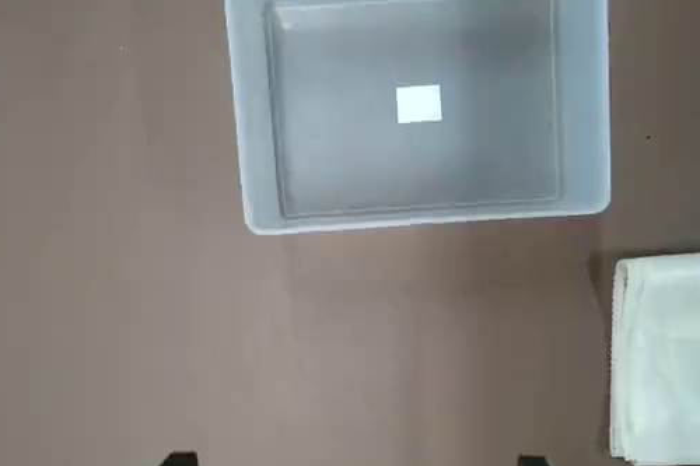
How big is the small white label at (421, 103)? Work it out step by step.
Actual size ≈ 4.3 cm
Edge pixels: (398, 105), (440, 103)
Size in pixels = sqrt((440 - 398)^2 + (105 - 103)^2) = 42 px
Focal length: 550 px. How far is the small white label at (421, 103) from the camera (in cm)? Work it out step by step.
Distance from the camera = focal length * actual size / size in pixels = 550 * 4.3 / 42 = 56.3 cm
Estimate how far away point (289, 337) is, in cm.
59.1
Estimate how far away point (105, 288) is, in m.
0.584
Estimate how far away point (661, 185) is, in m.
0.571
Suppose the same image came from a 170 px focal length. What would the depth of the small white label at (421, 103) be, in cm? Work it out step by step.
Distance from the camera = focal length * actual size / size in pixels = 170 * 4.3 / 42 = 17.4 cm
